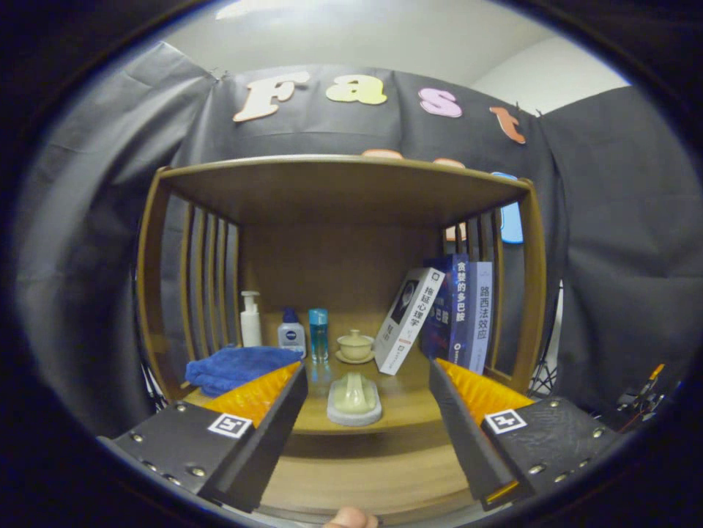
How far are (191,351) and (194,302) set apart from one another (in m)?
0.10

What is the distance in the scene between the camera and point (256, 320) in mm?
493

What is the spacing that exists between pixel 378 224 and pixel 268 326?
40.7cm

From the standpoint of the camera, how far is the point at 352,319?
0.59 m

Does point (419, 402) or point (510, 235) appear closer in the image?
point (419, 402)

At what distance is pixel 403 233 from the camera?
0.62 metres

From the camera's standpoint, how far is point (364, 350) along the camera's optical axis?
1.564 ft

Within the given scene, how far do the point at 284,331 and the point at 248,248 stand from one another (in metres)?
0.25

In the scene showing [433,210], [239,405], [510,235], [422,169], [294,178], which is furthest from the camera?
[510,235]

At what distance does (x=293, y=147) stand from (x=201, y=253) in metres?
0.47

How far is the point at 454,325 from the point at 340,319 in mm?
293

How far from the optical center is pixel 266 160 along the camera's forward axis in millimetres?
266

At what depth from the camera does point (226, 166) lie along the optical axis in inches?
10.32

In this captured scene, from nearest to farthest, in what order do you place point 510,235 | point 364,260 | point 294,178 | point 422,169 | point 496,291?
point 422,169 → point 294,178 → point 496,291 → point 364,260 → point 510,235

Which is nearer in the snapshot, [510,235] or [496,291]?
[496,291]

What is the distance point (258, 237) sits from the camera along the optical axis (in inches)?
22.83

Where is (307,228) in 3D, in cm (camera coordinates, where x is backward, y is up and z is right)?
(-59.5, 10.3, -11.1)

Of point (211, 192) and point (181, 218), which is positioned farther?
point (181, 218)

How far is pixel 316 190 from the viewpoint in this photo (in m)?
0.37

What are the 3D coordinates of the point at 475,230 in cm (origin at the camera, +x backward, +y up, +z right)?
(-47.4, 8.7, 27.1)

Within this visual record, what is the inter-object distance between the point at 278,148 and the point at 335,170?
463mm

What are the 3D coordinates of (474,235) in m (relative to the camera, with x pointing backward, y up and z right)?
(-0.473, 0.075, 0.266)

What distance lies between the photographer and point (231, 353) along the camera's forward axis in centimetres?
37.1
